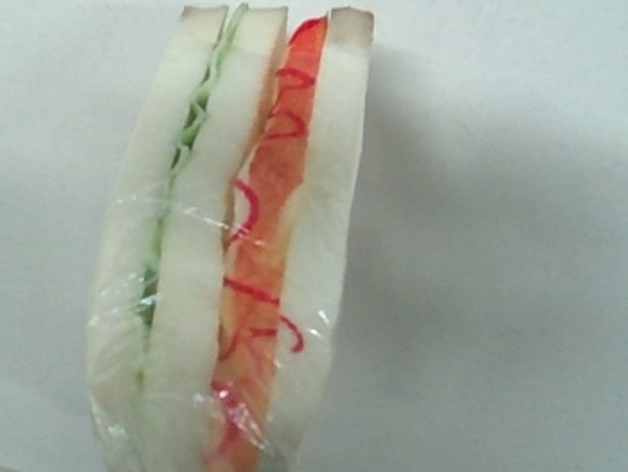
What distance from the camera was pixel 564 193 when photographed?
0.759 feet

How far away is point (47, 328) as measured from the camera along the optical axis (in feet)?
0.833

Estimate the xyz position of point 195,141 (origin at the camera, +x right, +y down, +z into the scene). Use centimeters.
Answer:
(-2.5, -2.0, 14.3)

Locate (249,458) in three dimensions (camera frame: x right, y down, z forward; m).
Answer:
(-0.011, 0.036, 0.112)

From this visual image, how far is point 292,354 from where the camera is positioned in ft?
0.394

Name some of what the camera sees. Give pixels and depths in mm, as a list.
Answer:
- wrapped sandwich (224,305): 124 mm

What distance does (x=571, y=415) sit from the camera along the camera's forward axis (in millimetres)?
259

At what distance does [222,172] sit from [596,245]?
14.9cm

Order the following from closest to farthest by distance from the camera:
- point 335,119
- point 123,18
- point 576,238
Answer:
1. point 335,119
2. point 123,18
3. point 576,238

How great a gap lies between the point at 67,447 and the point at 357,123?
0.646ft

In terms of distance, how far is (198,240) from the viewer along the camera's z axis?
5.10 inches

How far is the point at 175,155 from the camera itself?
0.142 m

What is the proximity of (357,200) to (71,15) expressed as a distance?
0.362 ft

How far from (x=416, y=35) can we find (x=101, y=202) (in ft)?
0.387

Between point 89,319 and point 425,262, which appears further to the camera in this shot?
point 425,262

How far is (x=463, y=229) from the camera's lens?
0.775 feet

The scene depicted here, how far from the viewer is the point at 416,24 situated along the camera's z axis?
0.705 ft

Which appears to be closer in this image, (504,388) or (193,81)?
(193,81)
